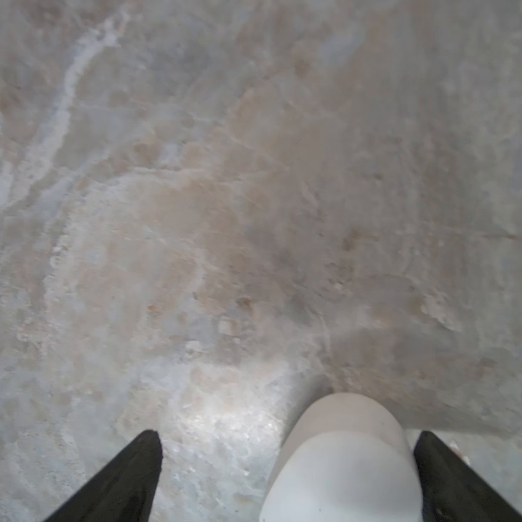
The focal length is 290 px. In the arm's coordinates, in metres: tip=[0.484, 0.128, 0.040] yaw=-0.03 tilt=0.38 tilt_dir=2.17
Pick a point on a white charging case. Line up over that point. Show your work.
White charging case: pixel (344, 461)
Going straight down, the gripper lands at: (288, 413)
Gap right in the image ≈ 0.021 m
Gap up in the image ≈ 0.009 m (as if seen from straight overhead; perspective puts the point's pixel below the landing spot)
Image right, in the arm's axes = (cos(yaw), sin(yaw)) = (cos(-0.03), sin(-0.03)) = (1.000, -0.030)
Image up, in the arm's axes = (-sin(yaw), cos(yaw)) = (0.030, 1.000)
Move = gap right · image right + gap up · image up = 0.021 · (1.000, -0.030) + 0.009 · (0.030, 1.000) = (0.021, 0.008) m
Target = tip + move = (0.484, 0.128) + (0.021, 0.008) = (0.505, 0.136) m
Distance to move = √(0.021² + 0.008²) = 0.022 m
Lined up to begin with (within 0.02 m)? 0.022 ≥ 0.02, so no
